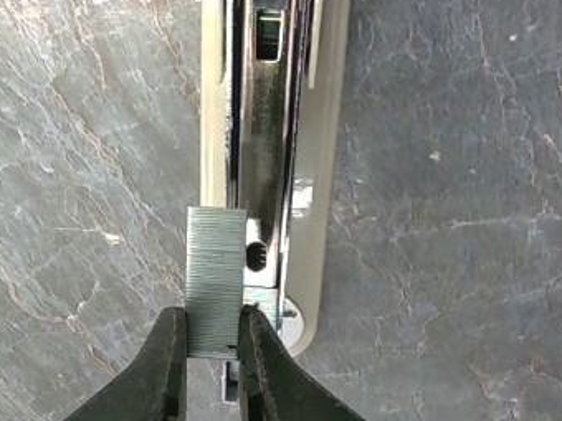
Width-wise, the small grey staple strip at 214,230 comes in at 0.5 inches.
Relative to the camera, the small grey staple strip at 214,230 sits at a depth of 5.2 inches.
